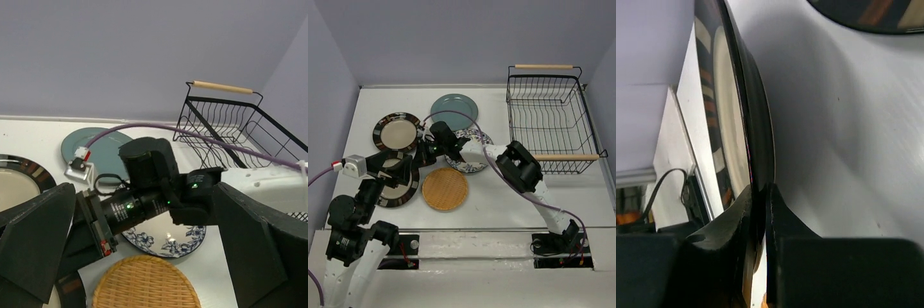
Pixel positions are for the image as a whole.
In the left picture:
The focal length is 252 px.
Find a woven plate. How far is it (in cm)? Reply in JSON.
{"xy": [145, 285], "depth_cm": 42.0}
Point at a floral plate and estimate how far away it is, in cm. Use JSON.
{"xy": [167, 240], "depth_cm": 50.9}
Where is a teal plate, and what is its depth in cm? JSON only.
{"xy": [97, 151], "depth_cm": 66.0}
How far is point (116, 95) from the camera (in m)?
0.78
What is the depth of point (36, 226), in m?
0.10
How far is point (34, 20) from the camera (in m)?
0.57
